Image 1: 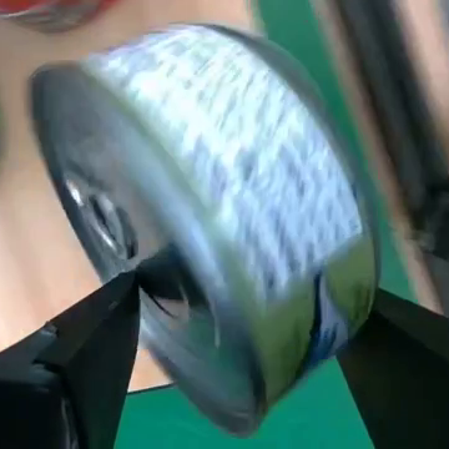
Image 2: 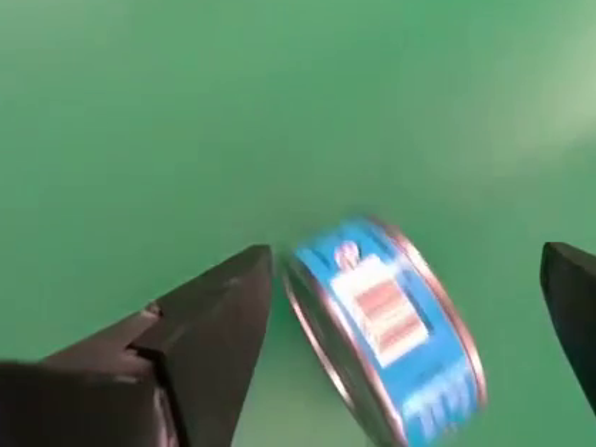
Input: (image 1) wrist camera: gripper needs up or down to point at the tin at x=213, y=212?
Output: Needs to go up.
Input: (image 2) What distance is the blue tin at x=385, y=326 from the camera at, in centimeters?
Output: It's roughly 13.4 centimetres from the lens.
